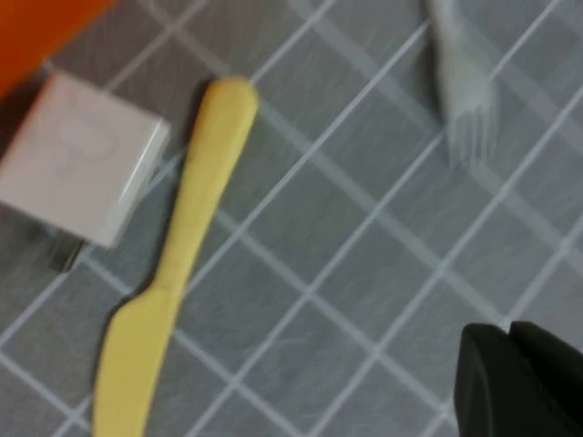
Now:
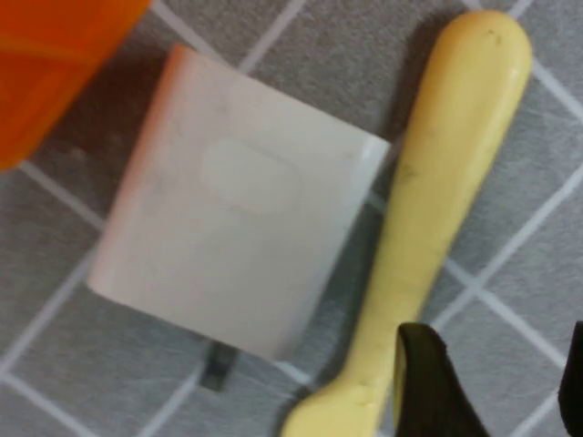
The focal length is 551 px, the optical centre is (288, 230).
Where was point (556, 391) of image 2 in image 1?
[295, 304]
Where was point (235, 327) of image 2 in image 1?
[75, 220]
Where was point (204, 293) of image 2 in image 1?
[57, 199]
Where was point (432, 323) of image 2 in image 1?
[212, 255]
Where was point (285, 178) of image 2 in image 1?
[108, 137]
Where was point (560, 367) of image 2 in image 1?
[296, 287]
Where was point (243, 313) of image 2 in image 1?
[80, 212]
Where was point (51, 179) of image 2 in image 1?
out of view
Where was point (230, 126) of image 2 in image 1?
[78, 107]
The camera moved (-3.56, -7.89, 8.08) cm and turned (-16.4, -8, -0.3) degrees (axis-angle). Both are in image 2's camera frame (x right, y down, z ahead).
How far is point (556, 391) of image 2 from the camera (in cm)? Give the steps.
Same point in image 1: (295, 304)
Lens distortion: small
Corrected for the turn = (295, 304) rotated by (16.4, 8, 0.3) degrees = (373, 145)
Disparity in y = 145 - 391 = -246 px
Pixels from centre = 145 - 230 = -85 px
Depth = (focal length * move down - pixels from centre * move ahead) / disparity = (551 * (-7.89) - (-85) * 8.08) / (-246) = (-4347.39 - (-686.8)) / (-246) = -3660.59 / (-246) = 14.9 cm
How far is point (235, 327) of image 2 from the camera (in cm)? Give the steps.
Same point in image 1: (75, 220)
Lens distortion: small
Corrected for the turn = (75, 220) rotated by (16.4, 8, 0.3) degrees = (153, 60)
Disparity in y = 60 - 327 = -267 px
Pixels from centre = 60 - 230 = -170 px
Depth = (focal length * move down - pixels from centre * move ahead) / disparity = (551 * (-7.89) - (-170) * 8.08) / (-267) = (-4347.39 - (-1373.6)) / (-267) = -2973.79 / (-267) = 11.1 cm
